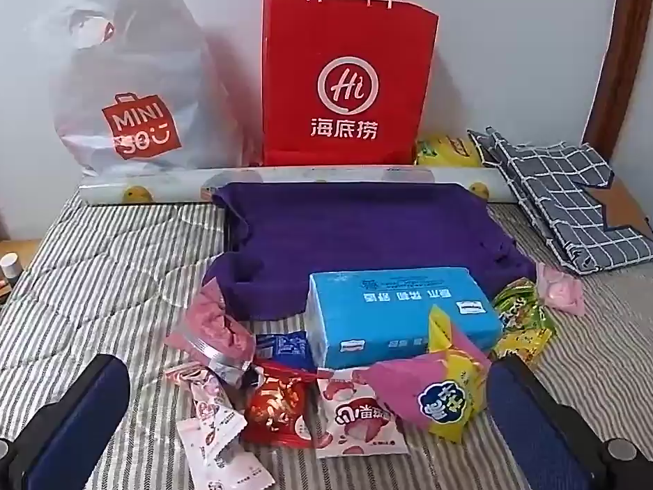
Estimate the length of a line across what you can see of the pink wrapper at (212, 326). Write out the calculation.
Real size ≈ 6.5 cm
Edges: (186, 309), (254, 353)
Size in the image = √((254 - 186)² + (353 - 309)²) = 81 px
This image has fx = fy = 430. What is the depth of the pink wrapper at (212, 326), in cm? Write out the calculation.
Depth = focal length · real size / size in the image = 430 · 6.5 / 81 = 34.5 cm
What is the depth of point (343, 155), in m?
0.626
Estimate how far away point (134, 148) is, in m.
0.538
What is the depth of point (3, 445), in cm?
6.0
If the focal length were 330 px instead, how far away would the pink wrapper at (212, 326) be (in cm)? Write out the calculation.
Depth = focal length · real size / size in the image = 330 · 6.5 / 81 = 26.5 cm
